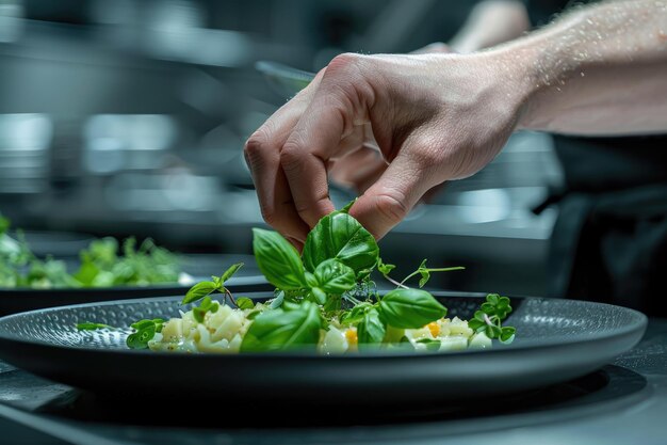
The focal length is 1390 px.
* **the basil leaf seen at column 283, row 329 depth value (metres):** 0.61
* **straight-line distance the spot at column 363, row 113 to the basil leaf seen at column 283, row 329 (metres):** 0.22
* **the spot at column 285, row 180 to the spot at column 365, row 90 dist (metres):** 0.07
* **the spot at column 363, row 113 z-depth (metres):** 0.79
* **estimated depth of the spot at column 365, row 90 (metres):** 0.78
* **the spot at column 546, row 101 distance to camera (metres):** 0.90
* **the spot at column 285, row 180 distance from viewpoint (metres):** 0.81
